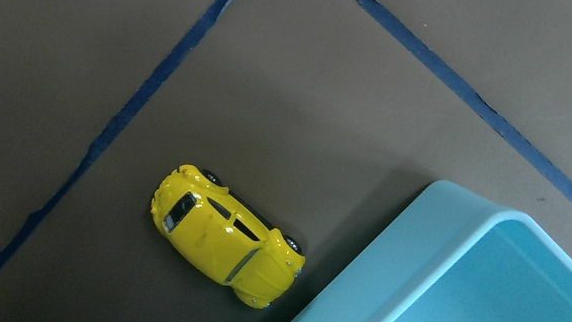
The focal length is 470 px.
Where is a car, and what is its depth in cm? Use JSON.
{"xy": [211, 227], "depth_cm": 27.4}
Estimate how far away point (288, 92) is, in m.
0.31
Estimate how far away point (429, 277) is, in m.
0.21
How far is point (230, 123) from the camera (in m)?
0.31
